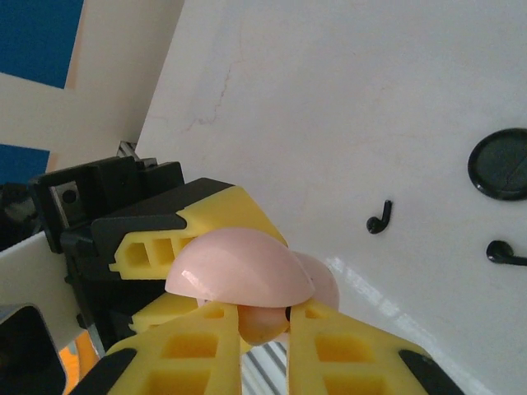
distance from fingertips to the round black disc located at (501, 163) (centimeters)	21
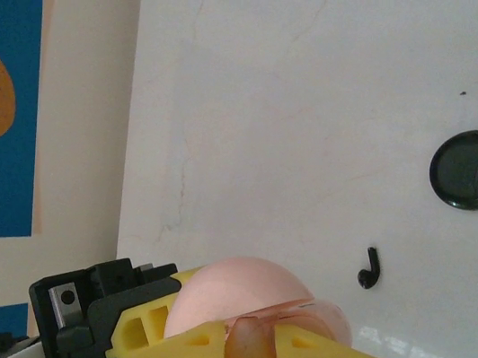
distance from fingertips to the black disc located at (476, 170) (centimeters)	19
